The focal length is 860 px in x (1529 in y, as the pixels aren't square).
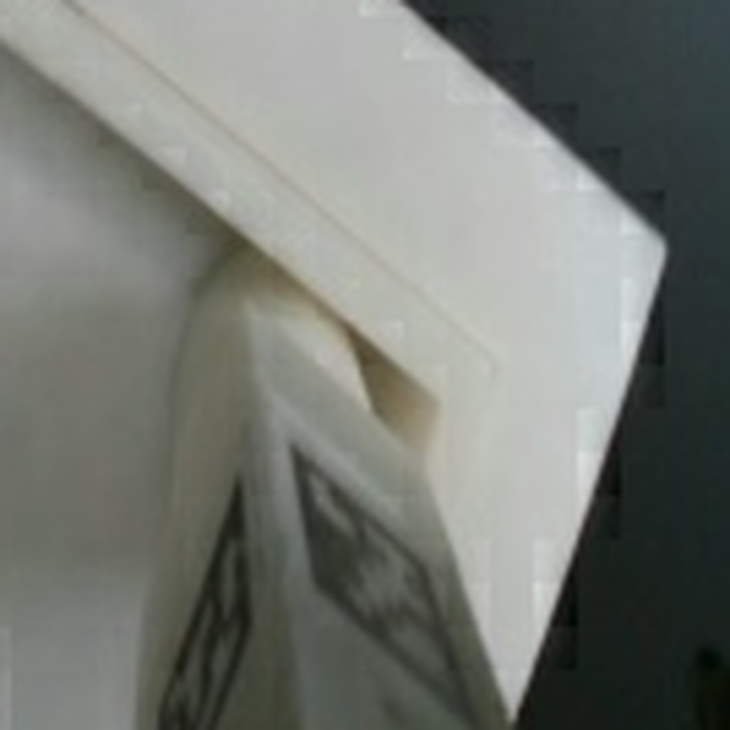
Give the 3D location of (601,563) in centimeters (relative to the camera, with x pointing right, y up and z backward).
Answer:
(4.7, -2.2, -17.9)

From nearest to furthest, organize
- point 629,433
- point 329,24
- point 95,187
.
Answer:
point 329,24 < point 95,187 < point 629,433

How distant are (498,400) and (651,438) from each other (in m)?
0.05

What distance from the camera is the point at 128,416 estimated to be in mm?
153

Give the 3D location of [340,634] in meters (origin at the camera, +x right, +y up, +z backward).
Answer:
(-0.002, -0.014, -0.081)

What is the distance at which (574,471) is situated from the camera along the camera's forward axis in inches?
5.59

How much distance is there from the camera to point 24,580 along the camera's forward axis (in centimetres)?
15.4

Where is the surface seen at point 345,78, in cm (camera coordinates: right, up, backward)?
(-0.3, 2.3, -12.4)

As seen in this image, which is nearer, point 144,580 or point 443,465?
point 443,465

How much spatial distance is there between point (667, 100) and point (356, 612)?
0.11 m

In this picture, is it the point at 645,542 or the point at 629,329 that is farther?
the point at 645,542

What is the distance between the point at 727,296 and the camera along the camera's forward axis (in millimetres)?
174

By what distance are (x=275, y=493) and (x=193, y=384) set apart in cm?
5.2

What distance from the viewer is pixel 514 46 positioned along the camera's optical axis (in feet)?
0.52

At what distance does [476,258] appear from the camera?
0.13 m

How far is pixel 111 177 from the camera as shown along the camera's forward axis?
0.14 meters

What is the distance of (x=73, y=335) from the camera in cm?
14.8

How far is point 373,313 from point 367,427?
0.01 metres

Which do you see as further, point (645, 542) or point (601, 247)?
point (645, 542)

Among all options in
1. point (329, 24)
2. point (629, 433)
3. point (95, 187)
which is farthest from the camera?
point (629, 433)

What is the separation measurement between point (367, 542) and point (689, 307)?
0.10m

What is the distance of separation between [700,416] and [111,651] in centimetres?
11.7

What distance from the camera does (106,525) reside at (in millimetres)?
156
